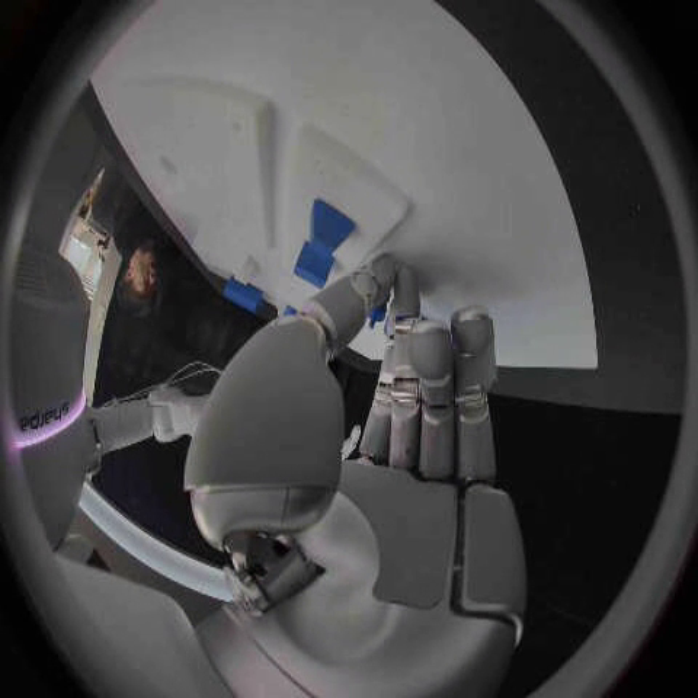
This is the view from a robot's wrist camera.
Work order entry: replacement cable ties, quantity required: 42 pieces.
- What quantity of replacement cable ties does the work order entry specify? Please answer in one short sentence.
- The work order entry specifies 42 pieces.
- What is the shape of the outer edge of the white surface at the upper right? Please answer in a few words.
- A curved arc
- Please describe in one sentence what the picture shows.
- A grey robotic hand with jointed fingers reaches towards a white surface bearing raised white pieces and small blue items, seen through a circular wide-angle view.
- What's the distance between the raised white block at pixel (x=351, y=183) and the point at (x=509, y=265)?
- 77 millimeters.
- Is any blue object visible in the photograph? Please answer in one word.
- Yes
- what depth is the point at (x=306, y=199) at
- 83 millimeters.
